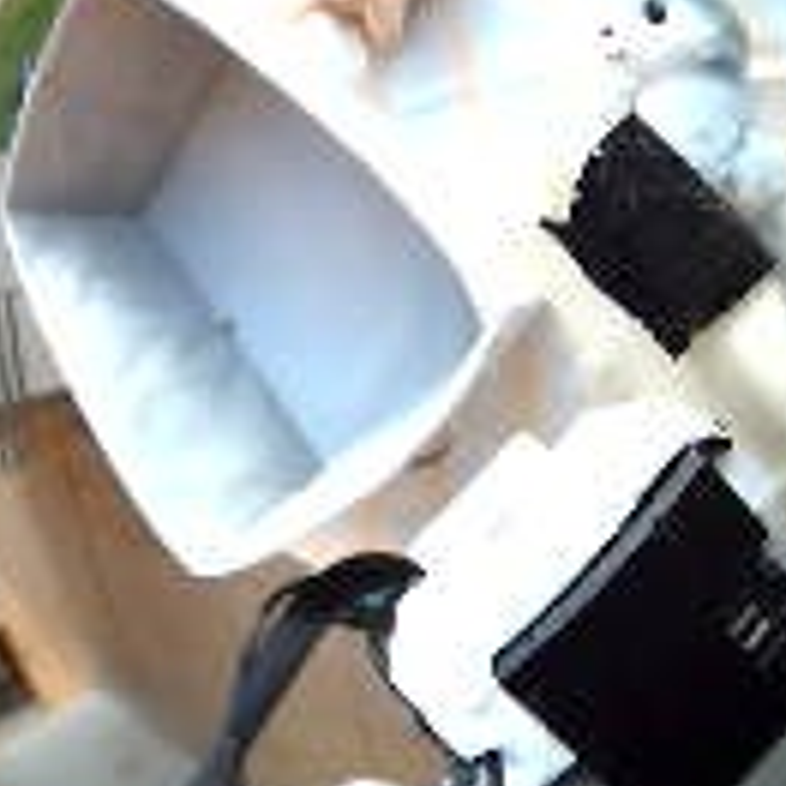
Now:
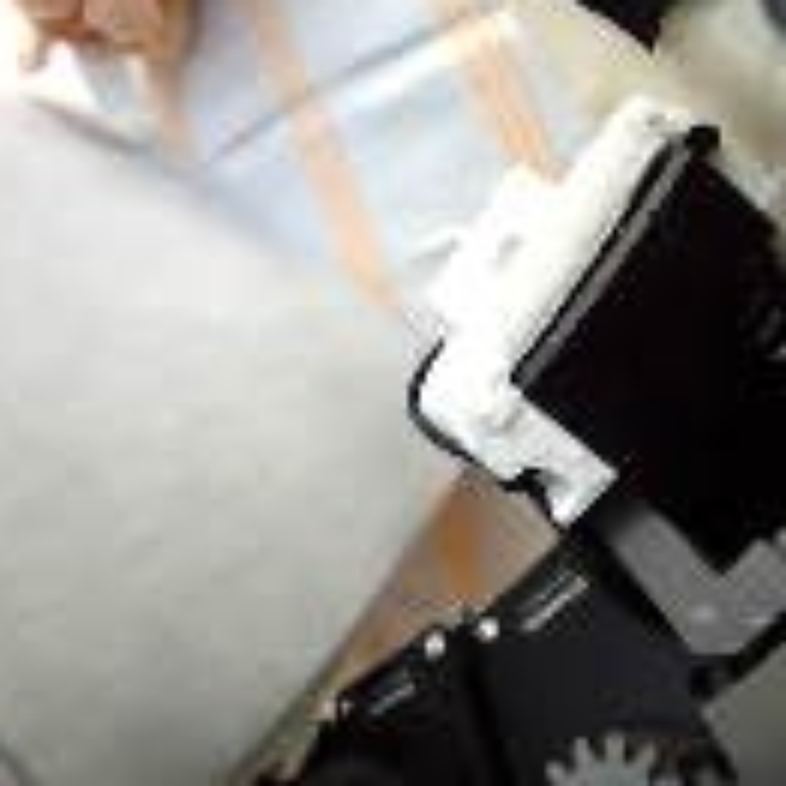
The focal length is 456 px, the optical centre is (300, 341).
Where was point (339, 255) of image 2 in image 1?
[479, 186]
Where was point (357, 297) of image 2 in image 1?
[487, 210]
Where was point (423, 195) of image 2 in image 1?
[535, 162]
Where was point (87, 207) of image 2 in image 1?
[371, 115]
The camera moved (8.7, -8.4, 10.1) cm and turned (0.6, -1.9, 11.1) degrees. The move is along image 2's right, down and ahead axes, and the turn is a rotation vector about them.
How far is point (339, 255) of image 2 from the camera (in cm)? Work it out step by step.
Same point in image 1: (479, 186)
Lens distortion: too large to triangulate
Estimated depth ≈ 16.6 cm
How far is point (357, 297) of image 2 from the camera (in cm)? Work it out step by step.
Same point in image 1: (487, 210)
Lens distortion: too large to triangulate
Estimated depth ≈ 16.2 cm
